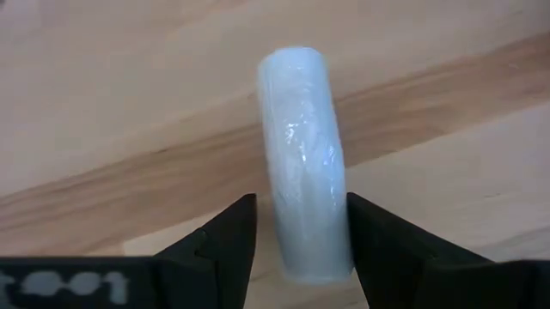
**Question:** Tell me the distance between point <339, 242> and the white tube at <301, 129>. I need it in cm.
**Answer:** 4.0 centimetres.

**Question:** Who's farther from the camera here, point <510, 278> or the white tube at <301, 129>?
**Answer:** The white tube at <301, 129>.

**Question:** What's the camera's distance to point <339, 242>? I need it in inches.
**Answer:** 3.6 inches.

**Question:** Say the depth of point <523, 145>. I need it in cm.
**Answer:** 10.6 centimetres.

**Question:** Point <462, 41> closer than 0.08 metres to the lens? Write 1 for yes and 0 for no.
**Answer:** 0

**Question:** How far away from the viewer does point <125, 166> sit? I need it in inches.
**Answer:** 4.8 inches.

